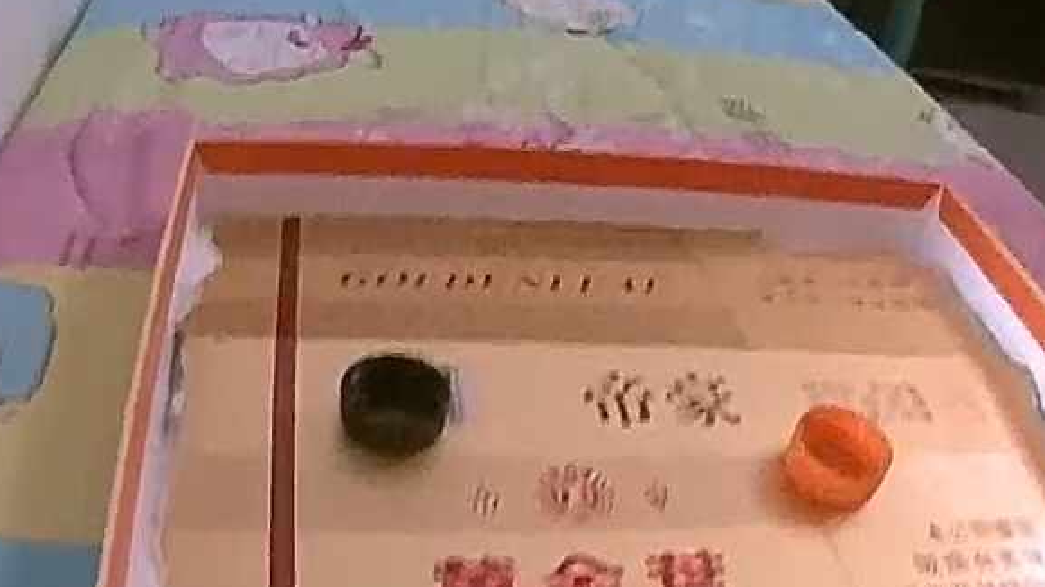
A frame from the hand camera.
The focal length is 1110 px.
Operator: In a photo editor, should I drag the orange cap at (835, 461) left or right to bring it horizontally closer to the black cap at (393, 402)? Answer in JSON.
Robot: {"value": "left"}
Operator: After swapping the positions of the orange cap at (835, 461) and the black cap at (393, 402) in an editor, which side of the black cap at (393, 402) is the orange cap at (835, 461) on, left or right? Answer in JSON.
Robot: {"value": "left"}
